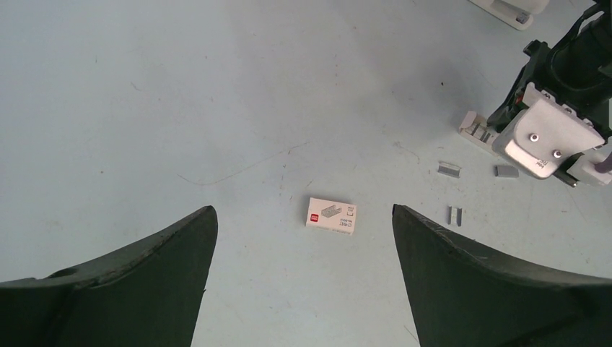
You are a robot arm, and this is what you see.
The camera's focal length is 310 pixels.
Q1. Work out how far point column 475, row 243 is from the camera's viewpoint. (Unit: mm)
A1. 97

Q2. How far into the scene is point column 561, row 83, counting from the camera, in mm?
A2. 256

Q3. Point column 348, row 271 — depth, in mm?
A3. 349

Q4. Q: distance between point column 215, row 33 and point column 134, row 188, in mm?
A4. 241

